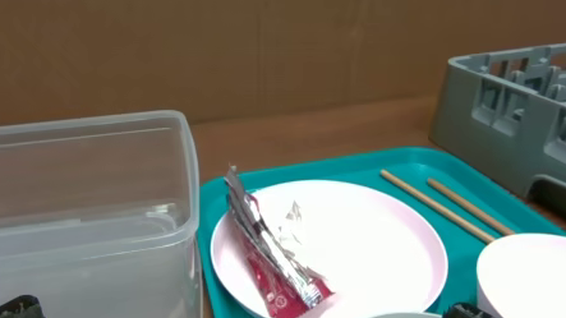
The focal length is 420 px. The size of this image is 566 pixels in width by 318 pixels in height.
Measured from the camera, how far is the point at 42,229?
37.3 cm

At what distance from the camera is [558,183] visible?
1.342 feet

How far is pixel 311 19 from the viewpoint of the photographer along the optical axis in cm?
59.7

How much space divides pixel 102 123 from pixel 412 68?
0.497 m

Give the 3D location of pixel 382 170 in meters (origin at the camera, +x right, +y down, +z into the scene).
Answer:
(0.109, 0.013, 0.473)

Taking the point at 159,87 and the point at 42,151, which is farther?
the point at 159,87

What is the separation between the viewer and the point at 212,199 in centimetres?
41.7

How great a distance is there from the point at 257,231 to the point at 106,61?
0.364 m

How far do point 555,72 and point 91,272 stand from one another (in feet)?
1.980

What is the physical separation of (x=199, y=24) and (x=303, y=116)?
0.654ft

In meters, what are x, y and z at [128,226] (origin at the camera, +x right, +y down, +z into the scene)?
(-0.148, 0.065, 0.382)

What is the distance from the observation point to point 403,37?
651 mm

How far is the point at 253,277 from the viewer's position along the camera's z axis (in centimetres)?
32.2

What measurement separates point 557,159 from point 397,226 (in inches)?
6.72

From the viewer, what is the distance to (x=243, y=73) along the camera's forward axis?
0.601 metres

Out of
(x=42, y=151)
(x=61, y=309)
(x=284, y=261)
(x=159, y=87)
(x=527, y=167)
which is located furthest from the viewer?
(x=159, y=87)

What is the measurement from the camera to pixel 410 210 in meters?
0.377

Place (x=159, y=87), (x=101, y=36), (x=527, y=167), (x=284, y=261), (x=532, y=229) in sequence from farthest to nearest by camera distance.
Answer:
(x=159, y=87) → (x=101, y=36) → (x=527, y=167) → (x=532, y=229) → (x=284, y=261)

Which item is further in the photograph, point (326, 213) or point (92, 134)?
point (326, 213)

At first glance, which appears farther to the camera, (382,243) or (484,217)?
(484,217)

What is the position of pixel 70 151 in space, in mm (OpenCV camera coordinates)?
(-192, -7, 360)

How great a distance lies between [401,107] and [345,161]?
22.9 cm

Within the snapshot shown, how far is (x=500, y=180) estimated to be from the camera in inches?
18.54
